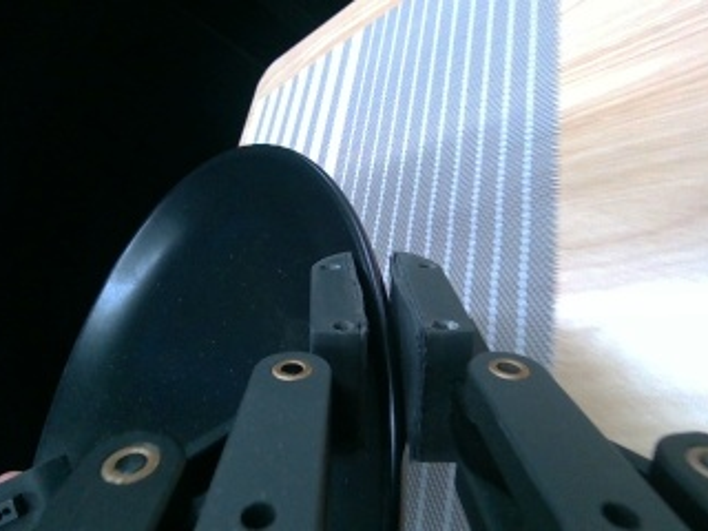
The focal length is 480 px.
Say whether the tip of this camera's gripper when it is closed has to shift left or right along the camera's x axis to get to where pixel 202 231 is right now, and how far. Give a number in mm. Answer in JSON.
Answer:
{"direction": "left", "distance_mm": 66}

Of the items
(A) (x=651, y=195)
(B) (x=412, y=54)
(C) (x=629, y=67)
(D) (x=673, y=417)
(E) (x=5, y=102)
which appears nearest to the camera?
(D) (x=673, y=417)

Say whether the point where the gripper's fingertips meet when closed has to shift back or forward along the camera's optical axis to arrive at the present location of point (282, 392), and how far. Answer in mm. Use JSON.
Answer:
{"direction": "back", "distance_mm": 52}

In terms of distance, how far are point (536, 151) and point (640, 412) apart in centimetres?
11.4

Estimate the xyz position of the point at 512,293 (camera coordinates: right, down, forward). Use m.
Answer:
(0.063, 0.011, 0.196)

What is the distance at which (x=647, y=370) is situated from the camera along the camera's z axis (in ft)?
0.499

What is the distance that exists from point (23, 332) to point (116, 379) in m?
0.943

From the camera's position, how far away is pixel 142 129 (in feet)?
3.450

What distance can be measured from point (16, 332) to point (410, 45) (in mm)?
994

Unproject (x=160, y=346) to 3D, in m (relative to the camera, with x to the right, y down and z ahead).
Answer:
(-0.081, 0.034, 0.198)

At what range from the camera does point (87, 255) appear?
1.011m

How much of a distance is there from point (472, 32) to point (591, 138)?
11.7 cm

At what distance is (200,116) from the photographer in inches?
44.65

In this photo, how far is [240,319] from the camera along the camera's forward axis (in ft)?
0.586

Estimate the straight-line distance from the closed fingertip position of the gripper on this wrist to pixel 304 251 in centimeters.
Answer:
4.8

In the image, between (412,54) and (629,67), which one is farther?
(412,54)

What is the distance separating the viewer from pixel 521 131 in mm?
223

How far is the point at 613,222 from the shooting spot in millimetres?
177

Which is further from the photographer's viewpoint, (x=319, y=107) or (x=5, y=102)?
(x=5, y=102)

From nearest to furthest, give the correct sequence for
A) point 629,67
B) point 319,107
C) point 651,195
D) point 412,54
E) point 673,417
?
point 673,417, point 651,195, point 629,67, point 412,54, point 319,107

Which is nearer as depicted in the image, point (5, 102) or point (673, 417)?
point (673, 417)

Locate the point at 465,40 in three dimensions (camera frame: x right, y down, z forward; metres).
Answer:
(0.063, -0.128, 0.276)

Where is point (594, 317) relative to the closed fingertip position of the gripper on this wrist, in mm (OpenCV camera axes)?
(79, 12, 57)

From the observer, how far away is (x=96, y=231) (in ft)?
3.333

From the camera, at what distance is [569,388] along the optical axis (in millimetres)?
166

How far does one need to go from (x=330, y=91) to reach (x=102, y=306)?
238 millimetres

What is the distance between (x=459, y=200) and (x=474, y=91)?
0.211ft
